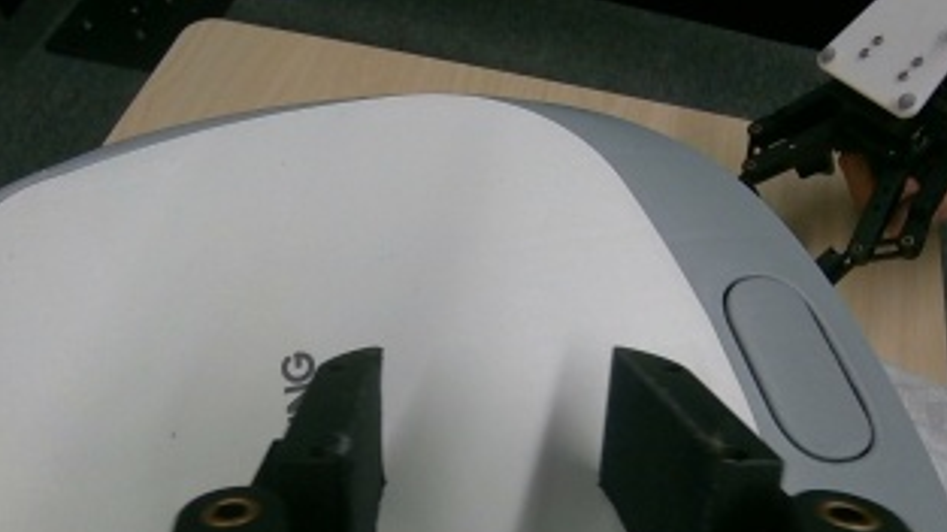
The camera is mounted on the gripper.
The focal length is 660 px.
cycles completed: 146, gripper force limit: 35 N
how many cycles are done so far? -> 146 cycles
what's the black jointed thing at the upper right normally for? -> It's a robot gripper, used for grasping and moving objects.
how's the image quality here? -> The image is a bit soft and grainy, with fairly dim lighting toward the edges.
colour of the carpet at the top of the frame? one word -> Green
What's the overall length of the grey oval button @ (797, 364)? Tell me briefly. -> Somewhere around 4.1 cm.
